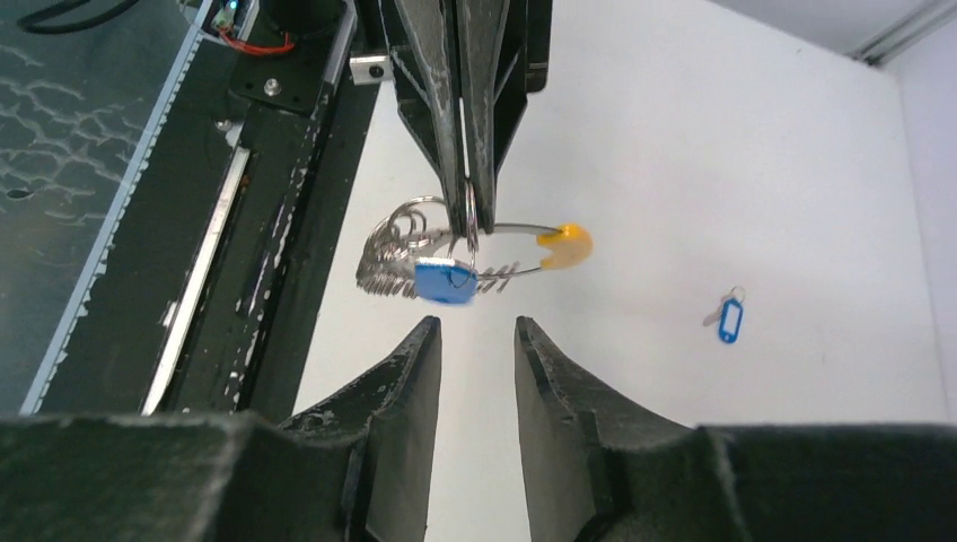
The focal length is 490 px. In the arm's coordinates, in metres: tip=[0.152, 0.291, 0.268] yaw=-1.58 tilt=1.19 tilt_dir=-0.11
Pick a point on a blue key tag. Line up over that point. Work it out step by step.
Blue key tag: at (447, 281)
Going straight down, the gripper lands at: (400, 380)
Offset right in the image: about -0.009 m, ignoring height (the point only appears right of the landing spot because of the viewpoint)
Offset up in the image: about 0.015 m
Image right, in the arm's axes = (cos(yaw), sin(yaw)) = (cos(-1.58), sin(-1.58)) = (-0.009, -1.000)
Image up, in the arm's axes = (-sin(yaw), cos(yaw)) = (1.000, -0.009)
Move = offset right * image right + offset up * image up = -0.009 * (-0.009, -1.000) + 0.015 * (1.000, -0.009) = (0.015, 0.009) m
New position = tip + move = (0.152, 0.291) + (0.015, 0.009) = (0.167, 0.300) m
Distance to move = sqrt(0.015^2 + 0.009^2) = 0.017 m
Lined up already (within 0.02 m)? 0.017 < 0.02, so yes
